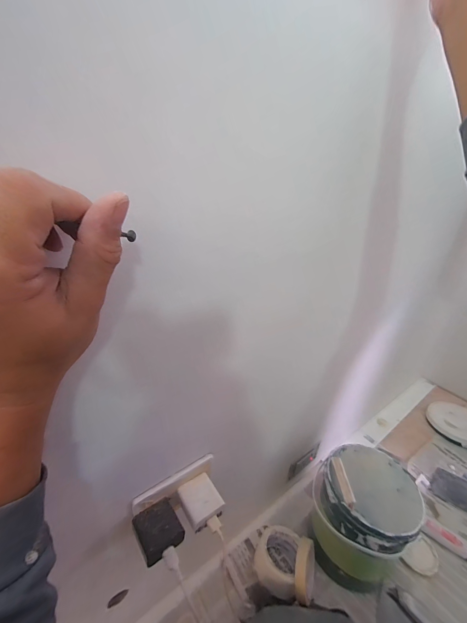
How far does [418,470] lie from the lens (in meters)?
0.808

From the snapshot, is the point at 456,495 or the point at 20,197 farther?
the point at 456,495

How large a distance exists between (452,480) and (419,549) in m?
0.264

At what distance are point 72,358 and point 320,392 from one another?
1.689 feet

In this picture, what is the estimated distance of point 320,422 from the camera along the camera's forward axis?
650 millimetres

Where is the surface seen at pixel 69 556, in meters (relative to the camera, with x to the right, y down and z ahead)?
(-0.194, 0.290, 0.320)

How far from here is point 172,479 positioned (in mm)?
376

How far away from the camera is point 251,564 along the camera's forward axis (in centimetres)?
56.4

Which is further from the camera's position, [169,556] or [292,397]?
[292,397]

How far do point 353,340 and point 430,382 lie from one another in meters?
0.988

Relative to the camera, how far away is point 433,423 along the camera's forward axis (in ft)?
3.240

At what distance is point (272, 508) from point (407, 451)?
0.508 metres

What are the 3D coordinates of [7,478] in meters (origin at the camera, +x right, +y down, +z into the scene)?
(-0.130, 0.096, 0.156)

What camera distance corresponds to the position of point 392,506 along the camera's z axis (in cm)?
58.7

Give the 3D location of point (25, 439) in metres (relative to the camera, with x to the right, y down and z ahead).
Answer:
(-0.125, 0.077, 0.162)

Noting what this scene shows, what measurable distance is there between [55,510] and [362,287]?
0.534 m

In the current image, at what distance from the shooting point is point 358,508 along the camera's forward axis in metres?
0.681

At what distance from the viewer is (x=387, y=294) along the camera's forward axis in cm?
57.0

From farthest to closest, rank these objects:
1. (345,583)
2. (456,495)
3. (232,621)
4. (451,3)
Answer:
(456,495), (345,583), (232,621), (451,3)

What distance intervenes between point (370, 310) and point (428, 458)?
65.2cm

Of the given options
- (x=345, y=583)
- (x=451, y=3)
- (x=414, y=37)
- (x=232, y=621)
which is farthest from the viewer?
(x=345, y=583)

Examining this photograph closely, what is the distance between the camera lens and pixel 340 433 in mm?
811

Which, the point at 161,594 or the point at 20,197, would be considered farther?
the point at 161,594
